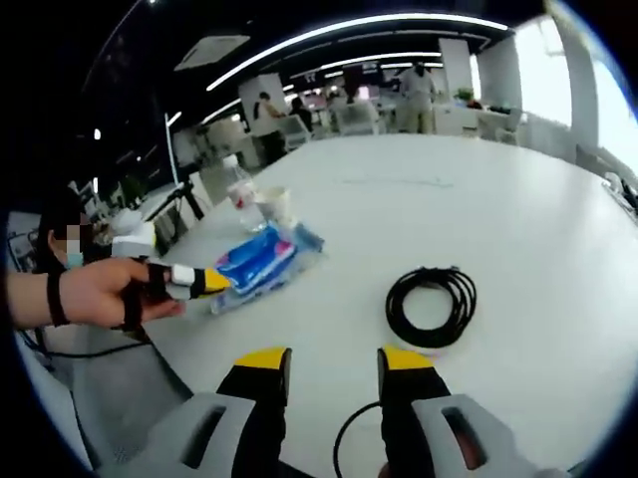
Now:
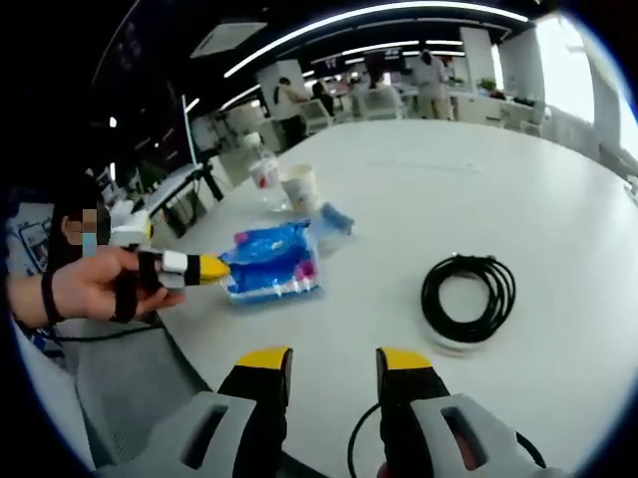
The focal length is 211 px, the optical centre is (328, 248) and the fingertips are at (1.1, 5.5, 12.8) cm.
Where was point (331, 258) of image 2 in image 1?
[304, 275]
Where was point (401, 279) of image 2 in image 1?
[368, 292]
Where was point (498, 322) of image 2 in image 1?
[461, 328]
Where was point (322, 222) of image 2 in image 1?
[296, 241]
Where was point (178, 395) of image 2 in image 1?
[167, 406]
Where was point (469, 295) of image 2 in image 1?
[432, 304]
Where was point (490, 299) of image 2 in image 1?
[454, 306]
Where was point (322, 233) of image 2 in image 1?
[296, 251]
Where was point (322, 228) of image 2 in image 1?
[296, 247]
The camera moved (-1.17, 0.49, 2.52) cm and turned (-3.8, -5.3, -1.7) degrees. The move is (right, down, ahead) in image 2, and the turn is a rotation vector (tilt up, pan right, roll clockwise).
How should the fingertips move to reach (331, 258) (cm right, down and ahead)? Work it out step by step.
Match in image 1: (304, 275)
Lens distortion: small
Corrected for the turn = (304, 275) rotated by (3.8, 5.3, 1.7) degrees = (323, 260)
Disparity in x = 323 - 331 = -8 px, too small to triangulate
Estimated depth ~ 29.9 cm
Right of the camera = (x - centre x) * depth / focal length = (331 - 328) * 29.9 / 211 = 0.4 cm
Down from the camera = (y - centre y) * depth / focal length = (258 - 248) * 29.9 / 211 = 1.4 cm
From the fingertips = (right, down, depth) - fingertips = (0.4, 1.4, 29.9) - (1.1, 5.5, 12.8) = (-0.7, -4.1, 17.1) cm
Would the fingertips close on that exact spot? no
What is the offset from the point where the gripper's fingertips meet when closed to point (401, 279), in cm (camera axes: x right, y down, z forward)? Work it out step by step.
Match in image 1: (368, 292)
Lens distortion: too large to triangulate
Estimated depth ~ 24.2 cm
Right of the camera ~ 8.7 cm
Down from the camera ~ 3.7 cm
From the fingertips = (right, down, depth) - fingertips = (8.7, 3.7, 24.2) - (1.1, 5.5, 12.8) = (7.6, -1.8, 11.4) cm
Would the fingertips close on that exact spot? no
